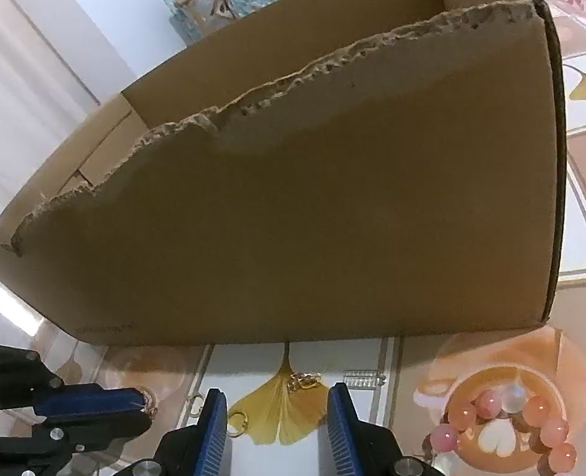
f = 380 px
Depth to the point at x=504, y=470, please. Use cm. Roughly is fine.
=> Approx. 9 centimetres.
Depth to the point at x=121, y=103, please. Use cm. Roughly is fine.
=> Approx. 33 centimetres.
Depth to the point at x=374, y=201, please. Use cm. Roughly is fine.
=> Approx. 10 centimetres.
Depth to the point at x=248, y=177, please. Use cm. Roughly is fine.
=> Approx. 10 centimetres.
